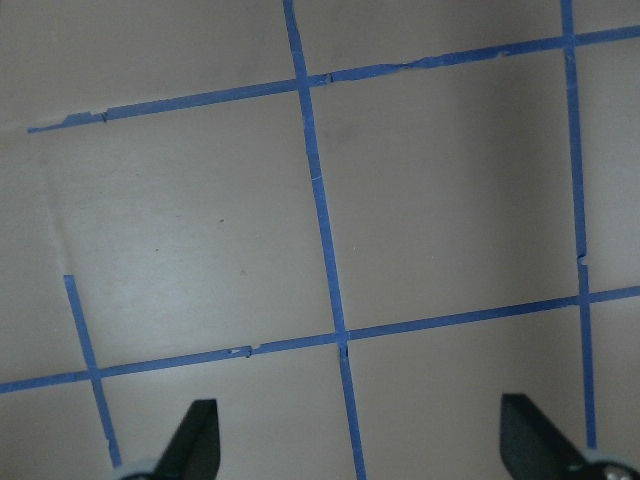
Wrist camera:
The picture puts the surface at (329, 264) at a depth of 444 mm.
Comparing how far the surface at (519, 458) and the surface at (601, 124) are from the camera, the nearer is the surface at (519, 458).
In the real scene, the surface at (601, 124) and the surface at (229, 139) are separated by 339 mm, point to point.
The surface at (229, 139) lies at roughly 421 mm from the camera.
From the viewpoint of this photo, the surface at (297, 395) is 468 mm away.
A string stretched from the surface at (353, 309) to the surface at (233, 326) would measure 118 mm.
